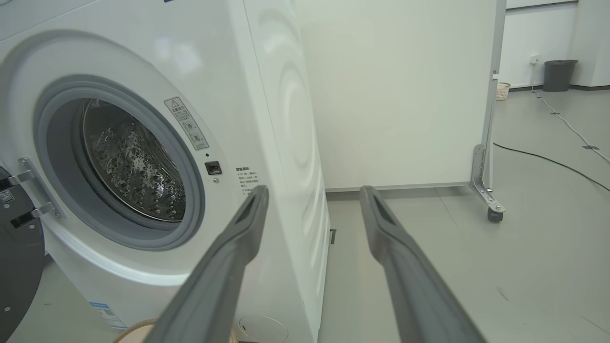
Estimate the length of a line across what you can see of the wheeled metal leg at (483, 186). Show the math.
True span ~ 26.0 cm
Edge pixels: (473, 155), (495, 221)
Span in the image = sqrt((495 - 473)**2 + (221 - 155)**2) = 70 px
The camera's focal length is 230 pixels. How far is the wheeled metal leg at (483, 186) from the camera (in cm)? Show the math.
Distance from the camera = focal length * true span / span in the image = 230 * 26.0 / 70 = 85.4 cm
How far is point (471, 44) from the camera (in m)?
0.728
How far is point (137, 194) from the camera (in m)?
0.562
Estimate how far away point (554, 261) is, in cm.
63.2
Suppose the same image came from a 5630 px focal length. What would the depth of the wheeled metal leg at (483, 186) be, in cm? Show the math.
Distance from the camera = focal length * true span / span in the image = 5630 * 26.0 / 70 = 2091.1 cm
